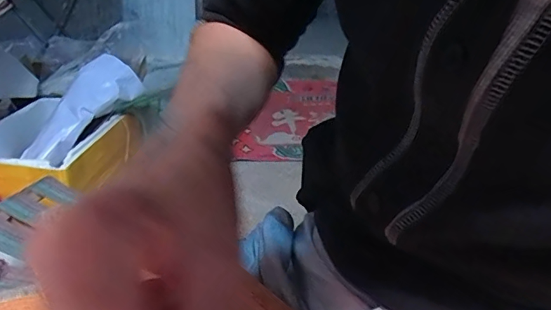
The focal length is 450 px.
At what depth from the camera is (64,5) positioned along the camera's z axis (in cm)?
234.1

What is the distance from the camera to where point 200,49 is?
0.33 metres

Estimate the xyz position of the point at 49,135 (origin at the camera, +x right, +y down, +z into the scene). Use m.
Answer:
(-0.566, -0.049, 1.118)

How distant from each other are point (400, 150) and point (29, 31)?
237.1 centimetres

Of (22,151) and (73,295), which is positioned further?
(22,151)

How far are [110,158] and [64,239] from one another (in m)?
1.09

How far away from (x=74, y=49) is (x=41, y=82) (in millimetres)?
246

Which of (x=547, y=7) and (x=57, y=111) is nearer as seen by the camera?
(x=547, y=7)

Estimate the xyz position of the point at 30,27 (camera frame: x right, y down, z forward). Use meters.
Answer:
(-1.178, -0.611, 2.142)

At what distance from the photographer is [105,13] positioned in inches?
100.15

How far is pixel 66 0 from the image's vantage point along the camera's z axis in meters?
2.32

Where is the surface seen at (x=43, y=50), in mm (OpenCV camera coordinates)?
(-998, -449, 1919)

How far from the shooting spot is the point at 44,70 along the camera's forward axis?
1545 millimetres

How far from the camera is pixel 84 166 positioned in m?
1.01

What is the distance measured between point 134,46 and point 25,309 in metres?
1.41

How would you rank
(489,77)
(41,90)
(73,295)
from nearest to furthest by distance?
(73,295) < (489,77) < (41,90)

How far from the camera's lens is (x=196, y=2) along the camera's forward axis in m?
2.40

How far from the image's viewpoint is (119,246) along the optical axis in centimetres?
13.8

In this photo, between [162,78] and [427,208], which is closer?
[427,208]

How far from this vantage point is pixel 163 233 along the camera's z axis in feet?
0.49

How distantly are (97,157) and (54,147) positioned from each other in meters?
0.12

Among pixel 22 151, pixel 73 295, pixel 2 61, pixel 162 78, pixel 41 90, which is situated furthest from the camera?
pixel 162 78

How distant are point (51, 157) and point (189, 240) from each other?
1.05 meters
